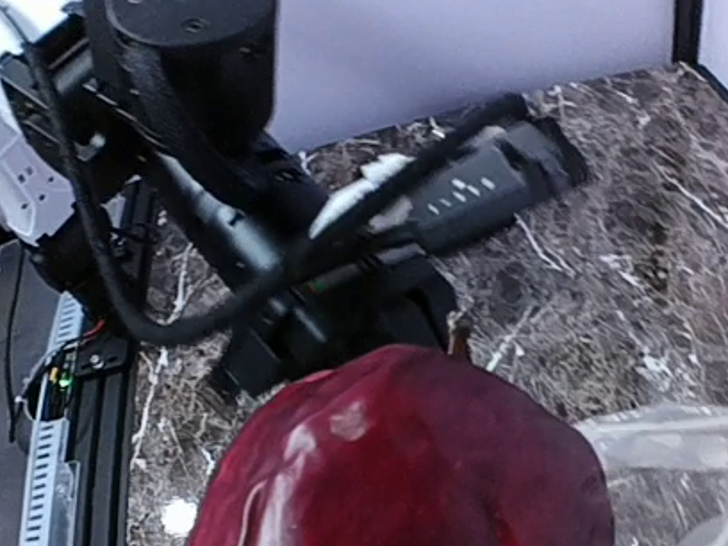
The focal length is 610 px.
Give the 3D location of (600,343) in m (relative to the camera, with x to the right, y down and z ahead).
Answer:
(0.193, 0.055, 0.471)

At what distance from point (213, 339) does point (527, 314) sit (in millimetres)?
293

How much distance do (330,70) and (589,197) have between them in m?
0.34

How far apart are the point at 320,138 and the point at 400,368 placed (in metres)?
0.72

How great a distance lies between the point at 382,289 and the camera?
8.27 inches

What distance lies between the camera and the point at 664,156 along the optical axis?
0.59 m

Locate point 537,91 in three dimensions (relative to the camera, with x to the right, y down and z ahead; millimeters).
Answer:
(213, -226, 717)

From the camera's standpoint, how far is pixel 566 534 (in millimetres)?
74

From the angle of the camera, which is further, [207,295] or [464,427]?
[207,295]

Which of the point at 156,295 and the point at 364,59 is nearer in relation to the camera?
the point at 156,295

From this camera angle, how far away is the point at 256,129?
8.45 inches

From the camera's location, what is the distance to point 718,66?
2.197ft

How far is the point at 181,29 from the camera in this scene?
17.3 centimetres

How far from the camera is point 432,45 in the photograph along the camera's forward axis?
698 mm

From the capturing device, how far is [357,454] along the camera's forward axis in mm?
72

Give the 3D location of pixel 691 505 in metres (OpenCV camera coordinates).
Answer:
(0.231, 0.160, 0.365)

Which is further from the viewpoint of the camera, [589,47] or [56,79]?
[589,47]

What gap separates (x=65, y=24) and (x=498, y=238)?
422 millimetres

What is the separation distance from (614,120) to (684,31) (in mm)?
210

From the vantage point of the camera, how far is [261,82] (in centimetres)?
19.9

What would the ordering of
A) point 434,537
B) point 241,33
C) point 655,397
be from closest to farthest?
point 434,537 < point 241,33 < point 655,397

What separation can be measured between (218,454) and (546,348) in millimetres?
289

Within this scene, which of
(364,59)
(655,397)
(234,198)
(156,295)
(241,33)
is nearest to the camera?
(241,33)
